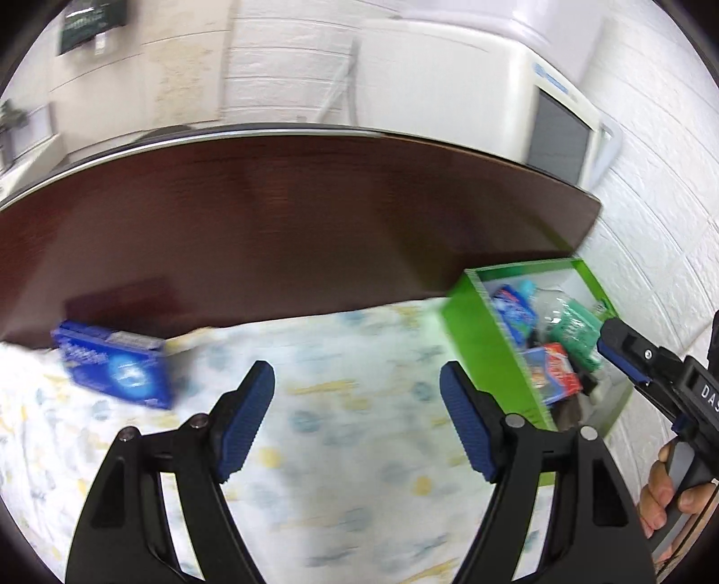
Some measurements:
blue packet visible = Yep
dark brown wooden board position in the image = 315,225
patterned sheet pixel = 360,472
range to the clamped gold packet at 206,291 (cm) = Not visible
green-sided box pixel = 485,360
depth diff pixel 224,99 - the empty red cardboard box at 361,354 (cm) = Not visible
